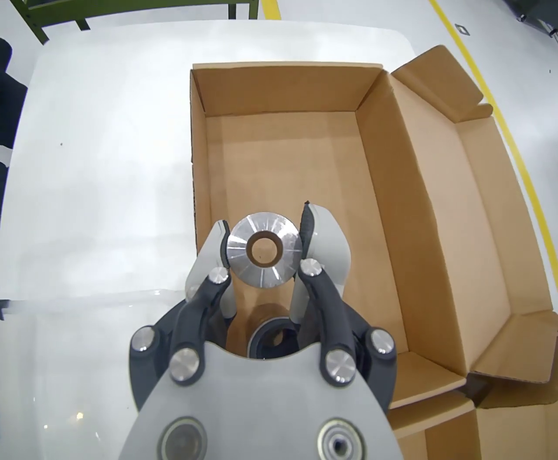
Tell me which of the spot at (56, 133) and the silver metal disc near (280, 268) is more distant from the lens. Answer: Of the spot at (56, 133) and the silver metal disc near (280, 268), the one farther from the camera is the spot at (56, 133).
